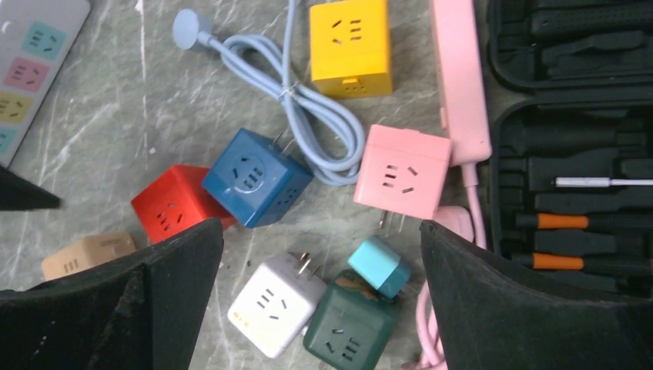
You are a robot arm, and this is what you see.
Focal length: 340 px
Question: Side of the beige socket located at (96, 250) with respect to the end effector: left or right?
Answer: left

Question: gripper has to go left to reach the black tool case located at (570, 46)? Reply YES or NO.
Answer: NO

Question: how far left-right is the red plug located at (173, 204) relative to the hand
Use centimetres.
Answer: left by 13

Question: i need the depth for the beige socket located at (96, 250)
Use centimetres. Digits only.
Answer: 31

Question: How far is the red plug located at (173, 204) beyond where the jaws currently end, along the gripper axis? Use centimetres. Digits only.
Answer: 8

